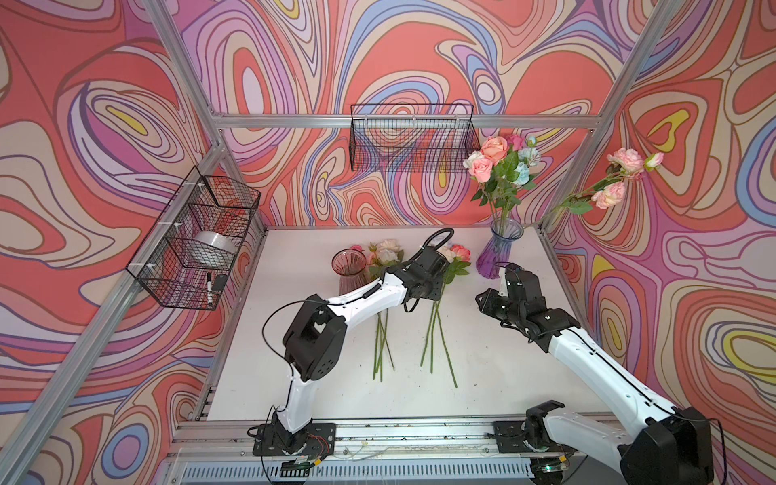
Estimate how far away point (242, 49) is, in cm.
78.4
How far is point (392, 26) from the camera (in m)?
0.766
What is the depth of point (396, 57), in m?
0.822
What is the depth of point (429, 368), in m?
0.866
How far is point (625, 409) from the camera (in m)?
0.440
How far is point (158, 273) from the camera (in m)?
0.671
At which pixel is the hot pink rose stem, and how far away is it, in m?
(516, 142), 0.885 m
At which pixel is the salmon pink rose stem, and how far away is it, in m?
(494, 148), 0.779 m
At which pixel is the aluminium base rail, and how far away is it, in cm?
(458, 450), 73.8 cm
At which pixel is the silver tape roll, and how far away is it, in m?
(209, 241), 0.747 m
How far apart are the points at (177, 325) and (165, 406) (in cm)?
19.5
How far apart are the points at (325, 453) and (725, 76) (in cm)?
119.0
